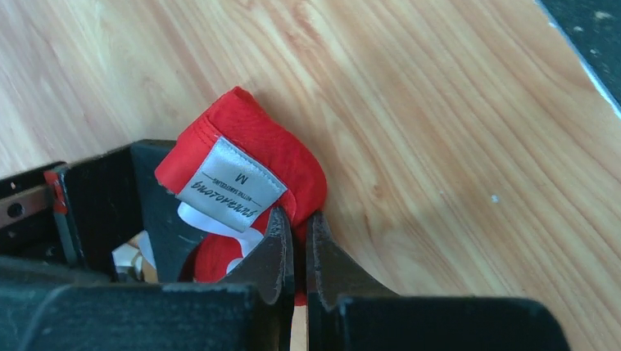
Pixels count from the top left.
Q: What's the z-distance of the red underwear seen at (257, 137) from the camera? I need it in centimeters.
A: 13.6
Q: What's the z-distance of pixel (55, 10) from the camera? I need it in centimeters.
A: 24.4
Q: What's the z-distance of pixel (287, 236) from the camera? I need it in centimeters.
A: 11.0
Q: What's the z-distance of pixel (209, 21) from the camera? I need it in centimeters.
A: 16.1
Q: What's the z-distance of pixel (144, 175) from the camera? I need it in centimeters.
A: 18.2
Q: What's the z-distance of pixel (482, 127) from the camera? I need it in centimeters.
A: 11.0
